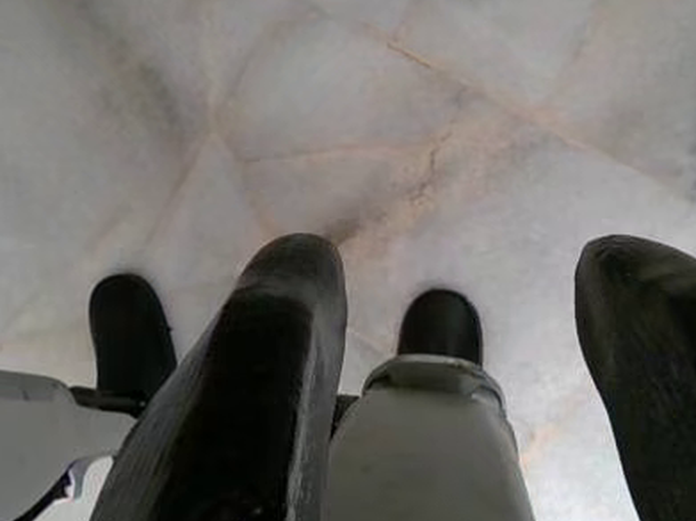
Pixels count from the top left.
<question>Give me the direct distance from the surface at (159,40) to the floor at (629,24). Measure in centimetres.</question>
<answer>around 42.8 cm</answer>
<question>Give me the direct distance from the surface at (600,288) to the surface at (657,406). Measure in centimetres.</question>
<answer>around 2.1 cm</answer>
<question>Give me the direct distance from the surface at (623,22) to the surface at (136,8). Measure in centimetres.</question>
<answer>around 44.9 cm</answer>
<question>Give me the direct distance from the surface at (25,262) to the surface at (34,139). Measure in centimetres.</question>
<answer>around 12.0 cm</answer>
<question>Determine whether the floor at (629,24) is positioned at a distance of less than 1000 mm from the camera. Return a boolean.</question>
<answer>true</answer>
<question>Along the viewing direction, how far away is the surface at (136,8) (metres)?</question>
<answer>around 0.676 m</answer>
